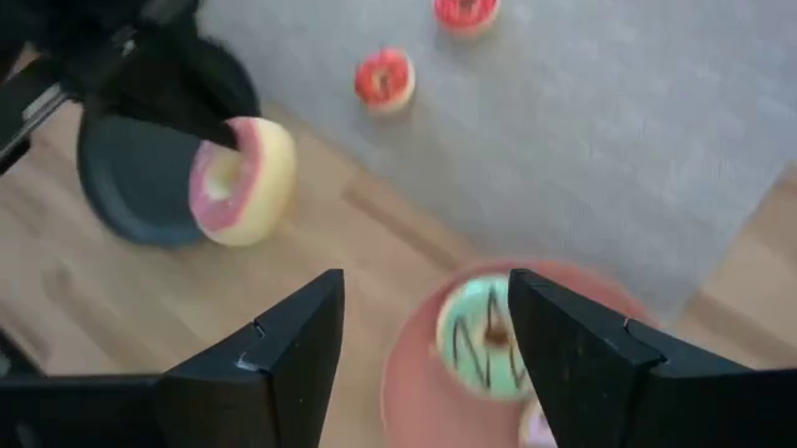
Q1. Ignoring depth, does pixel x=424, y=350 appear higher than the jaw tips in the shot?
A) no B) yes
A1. A

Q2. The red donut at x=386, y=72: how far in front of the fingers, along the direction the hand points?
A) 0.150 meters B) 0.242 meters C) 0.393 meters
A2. B

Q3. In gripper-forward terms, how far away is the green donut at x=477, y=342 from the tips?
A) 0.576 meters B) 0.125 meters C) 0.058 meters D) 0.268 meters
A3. B

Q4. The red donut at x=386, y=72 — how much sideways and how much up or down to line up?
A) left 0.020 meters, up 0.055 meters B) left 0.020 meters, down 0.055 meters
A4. A

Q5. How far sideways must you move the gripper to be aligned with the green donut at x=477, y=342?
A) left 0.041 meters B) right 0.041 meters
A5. B

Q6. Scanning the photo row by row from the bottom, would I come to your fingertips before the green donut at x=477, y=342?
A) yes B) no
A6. B

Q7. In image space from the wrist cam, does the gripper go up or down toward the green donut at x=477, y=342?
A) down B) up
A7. A

